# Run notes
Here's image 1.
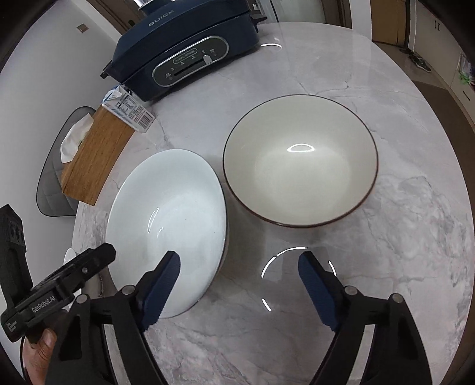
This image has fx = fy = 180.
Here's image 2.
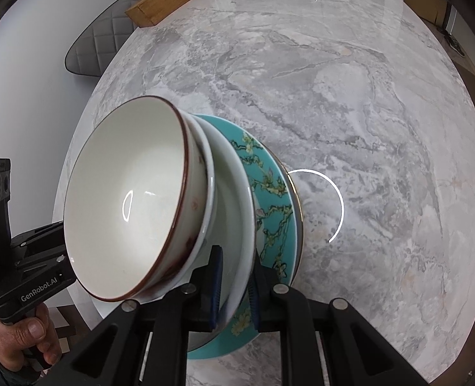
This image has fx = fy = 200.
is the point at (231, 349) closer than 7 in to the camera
yes
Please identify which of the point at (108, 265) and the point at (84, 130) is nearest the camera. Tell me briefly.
The point at (108, 265) is closer to the camera.
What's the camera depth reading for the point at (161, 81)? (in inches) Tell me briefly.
Maybe 9.9 in.
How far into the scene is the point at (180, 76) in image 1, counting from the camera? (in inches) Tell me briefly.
I'd say 11.3 in.
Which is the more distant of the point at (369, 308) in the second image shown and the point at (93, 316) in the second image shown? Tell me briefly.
It would be the point at (93, 316) in the second image shown.
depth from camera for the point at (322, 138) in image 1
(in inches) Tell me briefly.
I'd say 6.4 in.
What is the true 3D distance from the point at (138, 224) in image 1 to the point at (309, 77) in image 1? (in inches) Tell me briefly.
approx 12.6 in
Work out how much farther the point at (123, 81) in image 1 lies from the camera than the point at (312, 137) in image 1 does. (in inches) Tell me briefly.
About 2.6 in.
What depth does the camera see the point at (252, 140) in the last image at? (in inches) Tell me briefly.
It's 5.1 in away.
